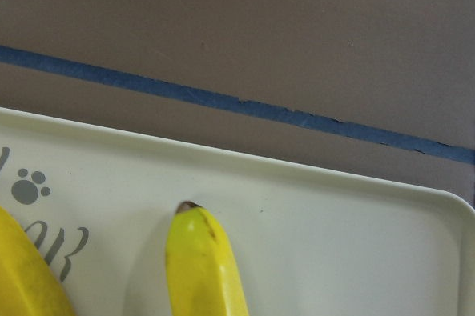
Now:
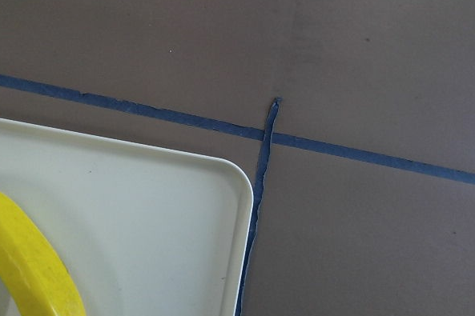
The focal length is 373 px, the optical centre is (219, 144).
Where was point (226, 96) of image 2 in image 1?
[426, 105]
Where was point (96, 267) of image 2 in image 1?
out of view
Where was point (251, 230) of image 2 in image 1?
out of view
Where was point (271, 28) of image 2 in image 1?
[471, 18]
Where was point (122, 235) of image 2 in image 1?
[309, 304]
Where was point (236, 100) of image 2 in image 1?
[439, 110]
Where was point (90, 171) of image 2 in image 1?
[260, 210]
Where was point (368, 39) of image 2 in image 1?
out of view
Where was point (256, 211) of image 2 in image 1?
out of view
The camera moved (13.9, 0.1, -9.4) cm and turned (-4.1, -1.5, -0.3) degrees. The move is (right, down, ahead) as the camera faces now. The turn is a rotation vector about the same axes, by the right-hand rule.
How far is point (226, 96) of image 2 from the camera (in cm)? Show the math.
Same point in image 1: (426, 105)
Lens distortion: small
With the camera's turn undone = (426, 105) rotated by (4.1, 1.5, 0.3) degrees = (441, 78)
Disparity in x = 441 - 226 = 215 px
Pixels from centre = 441 - 219 = 222 px
Depth = (focal length * move right - pixels from centre * move ahead) / disparity = (373 * 13.9 - 222 * (-9.4)) / 215 = (5184.7 - (-2086.8)) / 215 = 7271.5 / 215 = 33.8 cm
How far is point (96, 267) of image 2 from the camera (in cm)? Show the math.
Same point in image 1: out of view, so can't triangulate
Estimated depth: about 30.8 cm
